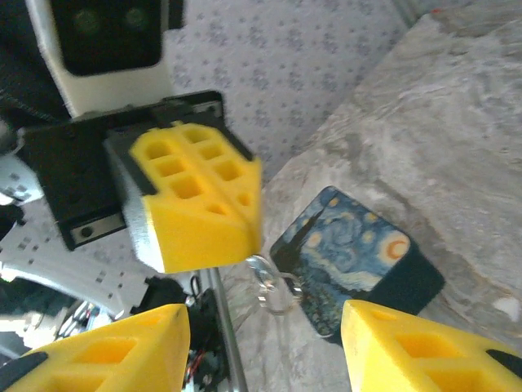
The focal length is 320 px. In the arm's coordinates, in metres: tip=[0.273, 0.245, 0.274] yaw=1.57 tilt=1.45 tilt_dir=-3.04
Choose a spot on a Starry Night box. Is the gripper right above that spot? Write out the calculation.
Starry Night box: pixel (347, 253)
Spot straight below the gripper: below the picture
Gap right in the picture ~ -0.039 m
Gap up in the picture ~ 0.187 m
Picture right, in the arm's axes = (cos(yaw), sin(yaw)) = (cos(1.57), sin(1.57)) = (0.001, 1.000)
Picture up, in the arm's axes = (-sin(yaw), cos(yaw)) = (-1.000, 0.001)
Move = gap right * picture right + gap up * picture up = -0.039 * (0.001, 1.000) + 0.187 * (-1.000, 0.001) = (-0.187, -0.039) m
Goal = tip + move = (0.273, 0.245) + (-0.187, -0.039) = (0.086, 0.206) m
Length of the move = sqrt((-0.187)**2 + (-0.039)**2) = 0.191 m
Lined up (within 0.02 m)? 0.191 >= 0.02, so no
